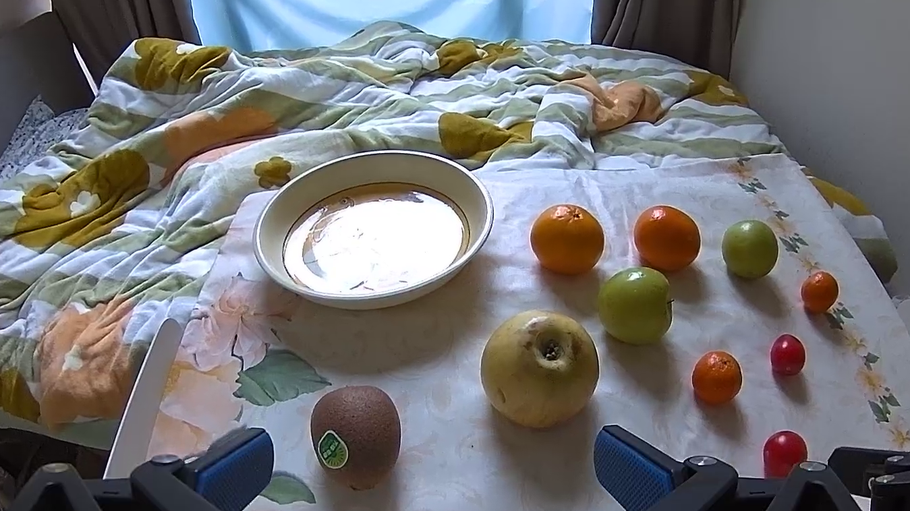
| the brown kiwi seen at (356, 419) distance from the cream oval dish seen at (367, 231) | 205 mm. |
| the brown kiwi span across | 51 mm. |
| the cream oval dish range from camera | 428 mm. |
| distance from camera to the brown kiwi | 270 mm. |
